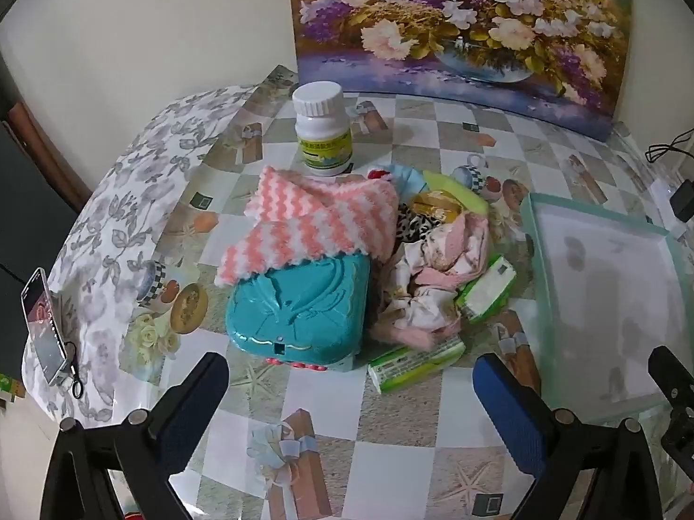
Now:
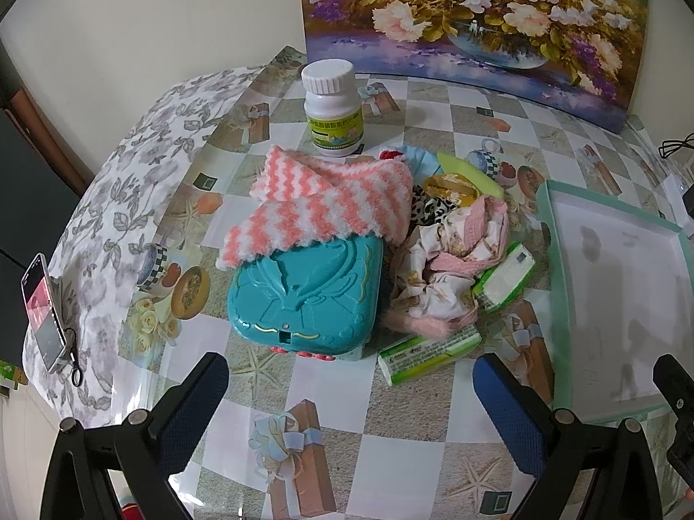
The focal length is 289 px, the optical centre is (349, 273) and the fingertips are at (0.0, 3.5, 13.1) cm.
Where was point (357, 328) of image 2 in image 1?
[346, 340]
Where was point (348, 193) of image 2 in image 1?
[336, 214]
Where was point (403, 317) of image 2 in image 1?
[390, 329]
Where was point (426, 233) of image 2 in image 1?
[410, 250]
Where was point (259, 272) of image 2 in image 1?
[254, 289]
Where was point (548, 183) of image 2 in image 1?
[532, 195]
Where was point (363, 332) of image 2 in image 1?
[351, 344]
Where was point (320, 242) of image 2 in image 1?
[311, 260]
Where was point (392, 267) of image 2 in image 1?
[379, 283]
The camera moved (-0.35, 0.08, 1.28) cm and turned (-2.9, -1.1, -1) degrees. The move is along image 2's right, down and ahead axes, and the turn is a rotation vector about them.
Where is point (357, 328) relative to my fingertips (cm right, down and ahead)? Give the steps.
Match in image 1: (346, 340)
Lens distortion: small
With the camera's turn undone = (346, 340) rotated by (2.9, 1.1, 1) degrees = (351, 325)
Disparity in x = 351 − 357 = -6 px, too small to triangulate
Estimated depth ≈ 14.0 cm
Right of the camera = (x − centre x) × depth ÷ focal length = (357 − 349) × 14.0 ÷ 289 = 0.4 cm
Down from the camera = (y − centre y) × depth ÷ focal length = (328 − 273) × 14.0 ÷ 289 = 2.7 cm
Offset = (right, down, depth) − fingertips = (0.4, 2.7, 14.0) − (0.0, 3.5, 13.1) = (0.4, -0.8, 0.9) cm
Between the fingers? maybe
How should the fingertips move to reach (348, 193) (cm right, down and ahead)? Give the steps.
Match in image 1: (336, 214)
Lens distortion: small
With the camera's turn undone = (336, 214) rotated by (2.9, 1.1, 1) degrees = (343, 198)
Disparity in x = 343 − 348 = -5 px, too small to triangulate
Estimated depth ≈ 16.9 cm
Right of the camera = (x − centre x) × depth ÷ focal length = (348 − 349) × 16.9 ÷ 289 = -0.1 cm
Down from the camera = (y − centre y) × depth ÷ focal length = (193 − 273) × 16.9 ÷ 289 = -4.7 cm
Offset = (right, down, depth) − fingertips = (-0.1, -4.7, 16.9) − (0.0, 3.5, 13.1) = (-0.1, -8.2, 3.8) cm
Between the fingers? no
